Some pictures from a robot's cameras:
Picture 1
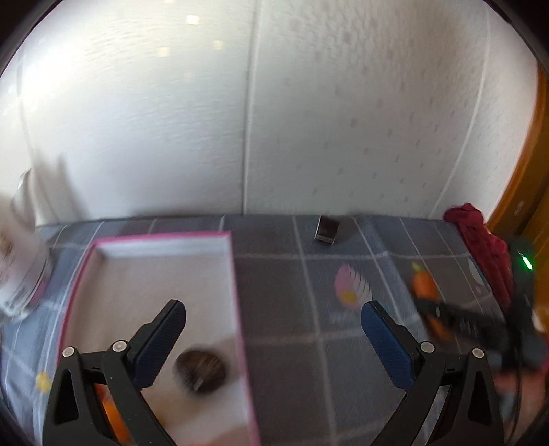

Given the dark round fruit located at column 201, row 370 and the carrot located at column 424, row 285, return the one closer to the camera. the dark round fruit
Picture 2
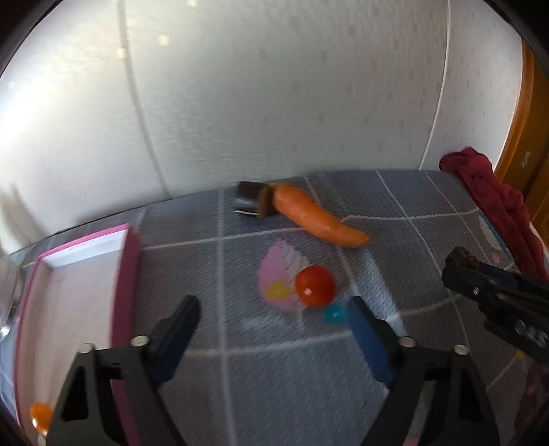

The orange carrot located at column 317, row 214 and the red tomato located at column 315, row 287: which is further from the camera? the orange carrot
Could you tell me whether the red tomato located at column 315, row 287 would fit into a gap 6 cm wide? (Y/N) Y
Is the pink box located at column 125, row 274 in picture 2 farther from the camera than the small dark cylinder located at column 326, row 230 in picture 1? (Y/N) N
